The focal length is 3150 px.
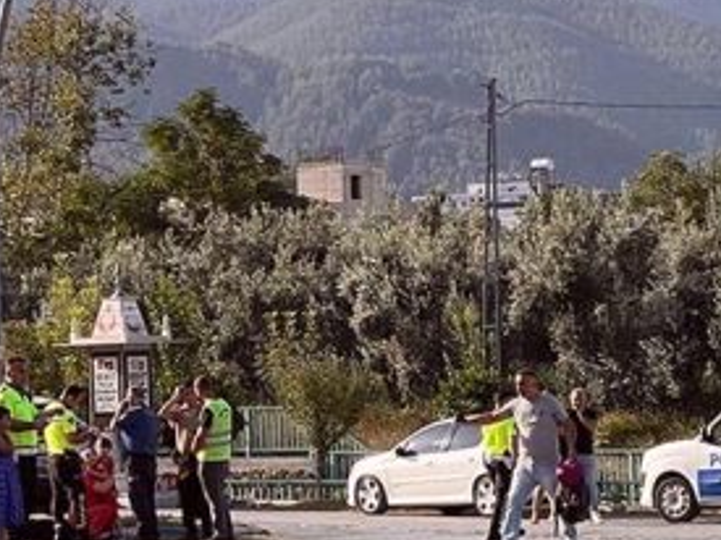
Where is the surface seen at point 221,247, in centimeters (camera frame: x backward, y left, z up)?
(-7589, 333, 54)

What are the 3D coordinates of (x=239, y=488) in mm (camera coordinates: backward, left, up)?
(-50825, 1936, -3522)

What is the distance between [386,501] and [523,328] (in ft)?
86.1

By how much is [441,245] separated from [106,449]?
39080 mm

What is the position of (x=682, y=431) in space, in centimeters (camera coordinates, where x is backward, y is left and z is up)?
(-6369, -654, -328)

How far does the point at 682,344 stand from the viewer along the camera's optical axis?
67.6 metres

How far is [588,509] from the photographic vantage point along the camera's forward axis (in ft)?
130

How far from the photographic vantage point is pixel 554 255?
7031 cm

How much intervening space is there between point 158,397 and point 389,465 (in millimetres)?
5495

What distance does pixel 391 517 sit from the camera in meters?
44.2

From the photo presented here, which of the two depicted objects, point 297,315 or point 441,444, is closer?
point 441,444

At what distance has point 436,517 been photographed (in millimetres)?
44352

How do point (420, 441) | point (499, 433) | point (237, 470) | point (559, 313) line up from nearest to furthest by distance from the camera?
point (499, 433) → point (420, 441) → point (237, 470) → point (559, 313)

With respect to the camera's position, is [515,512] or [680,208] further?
[680,208]

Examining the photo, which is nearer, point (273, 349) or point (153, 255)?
point (273, 349)

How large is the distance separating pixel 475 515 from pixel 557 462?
571 inches

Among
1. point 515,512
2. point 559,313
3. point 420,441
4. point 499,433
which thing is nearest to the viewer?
point 515,512

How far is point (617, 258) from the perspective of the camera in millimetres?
70238

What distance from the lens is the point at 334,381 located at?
52140mm

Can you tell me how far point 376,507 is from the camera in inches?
1784

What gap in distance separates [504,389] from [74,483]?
25.1 metres

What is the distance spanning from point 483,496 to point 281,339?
76.2 feet

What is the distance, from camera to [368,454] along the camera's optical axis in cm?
5144
